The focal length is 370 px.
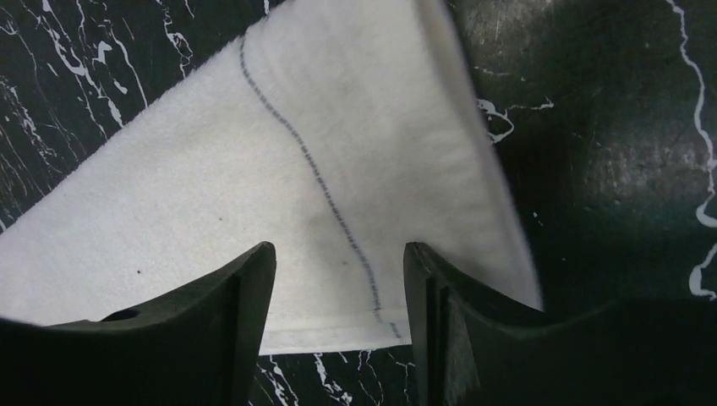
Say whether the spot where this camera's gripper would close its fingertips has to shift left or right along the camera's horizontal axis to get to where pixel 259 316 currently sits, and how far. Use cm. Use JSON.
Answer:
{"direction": "left", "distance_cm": 2.5}

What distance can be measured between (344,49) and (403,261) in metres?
0.087

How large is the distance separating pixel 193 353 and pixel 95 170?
0.243 meters

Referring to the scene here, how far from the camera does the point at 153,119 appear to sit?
0.204m

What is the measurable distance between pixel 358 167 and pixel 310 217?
1.49 inches

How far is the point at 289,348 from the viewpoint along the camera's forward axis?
224 millimetres

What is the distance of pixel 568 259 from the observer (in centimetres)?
12.9

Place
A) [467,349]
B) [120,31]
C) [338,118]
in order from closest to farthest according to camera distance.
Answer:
1. [467,349]
2. [338,118]
3. [120,31]

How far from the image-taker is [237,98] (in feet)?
0.549

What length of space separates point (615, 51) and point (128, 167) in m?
0.256

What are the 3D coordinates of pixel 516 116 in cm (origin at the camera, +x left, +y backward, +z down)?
(-5.2, -12.0, -3.0)

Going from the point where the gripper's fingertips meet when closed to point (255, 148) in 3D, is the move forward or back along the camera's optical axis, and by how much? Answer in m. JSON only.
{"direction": "forward", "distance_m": 0.026}

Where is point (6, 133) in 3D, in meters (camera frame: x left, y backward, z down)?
(0.293, -0.302, -0.061)

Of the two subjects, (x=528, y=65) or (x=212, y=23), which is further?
(x=212, y=23)

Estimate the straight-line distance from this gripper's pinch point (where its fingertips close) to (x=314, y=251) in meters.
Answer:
0.036

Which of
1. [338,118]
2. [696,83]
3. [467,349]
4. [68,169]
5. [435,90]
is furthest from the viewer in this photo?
[68,169]

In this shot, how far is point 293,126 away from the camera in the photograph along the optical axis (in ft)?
0.521

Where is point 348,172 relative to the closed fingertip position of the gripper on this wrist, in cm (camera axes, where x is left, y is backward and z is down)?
(-0.4, -0.8, -3.2)

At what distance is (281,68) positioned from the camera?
0.492 ft

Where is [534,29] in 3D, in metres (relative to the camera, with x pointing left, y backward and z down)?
(-0.053, -0.109, -0.053)

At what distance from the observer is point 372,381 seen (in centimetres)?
20.3

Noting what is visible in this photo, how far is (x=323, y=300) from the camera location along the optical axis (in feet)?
0.630

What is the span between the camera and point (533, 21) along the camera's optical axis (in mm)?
108

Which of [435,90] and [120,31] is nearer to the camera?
[435,90]

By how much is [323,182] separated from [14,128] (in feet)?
0.968

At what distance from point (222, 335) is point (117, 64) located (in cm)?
19.1
